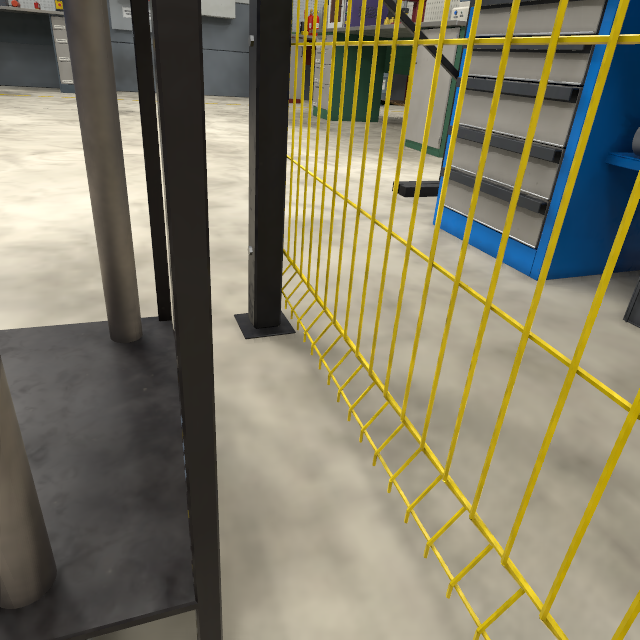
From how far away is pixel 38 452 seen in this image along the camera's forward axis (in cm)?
61.5

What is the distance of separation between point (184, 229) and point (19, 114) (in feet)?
15.789

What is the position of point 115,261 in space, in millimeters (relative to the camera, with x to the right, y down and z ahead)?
(-323, -92, 787)

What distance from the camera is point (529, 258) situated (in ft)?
5.183

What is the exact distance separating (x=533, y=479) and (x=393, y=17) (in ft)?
17.173

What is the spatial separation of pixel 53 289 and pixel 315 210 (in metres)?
1.142

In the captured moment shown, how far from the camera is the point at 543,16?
1.425 m

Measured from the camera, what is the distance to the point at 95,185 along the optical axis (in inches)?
28.85

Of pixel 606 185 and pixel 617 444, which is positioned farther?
pixel 606 185

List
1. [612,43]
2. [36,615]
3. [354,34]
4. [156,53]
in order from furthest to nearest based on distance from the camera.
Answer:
1. [354,34]
2. [36,615]
3. [612,43]
4. [156,53]

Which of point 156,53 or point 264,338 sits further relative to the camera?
point 264,338

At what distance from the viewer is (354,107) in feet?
2.163

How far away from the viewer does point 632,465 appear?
83.6cm

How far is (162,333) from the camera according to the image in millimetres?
893

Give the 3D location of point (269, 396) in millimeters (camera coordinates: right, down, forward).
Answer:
(-95, 144, 935)

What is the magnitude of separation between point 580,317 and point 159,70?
1346 mm

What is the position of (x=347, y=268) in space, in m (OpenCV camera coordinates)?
(0.085, -0.160, 1.547)

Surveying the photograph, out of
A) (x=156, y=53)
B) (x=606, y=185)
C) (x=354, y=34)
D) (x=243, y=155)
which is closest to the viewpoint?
(x=156, y=53)

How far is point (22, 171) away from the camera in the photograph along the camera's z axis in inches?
93.50

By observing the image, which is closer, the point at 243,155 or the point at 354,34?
the point at 243,155

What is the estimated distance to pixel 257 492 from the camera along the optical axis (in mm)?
728

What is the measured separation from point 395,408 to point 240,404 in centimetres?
37.6

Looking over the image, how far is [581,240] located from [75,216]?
173.1 cm
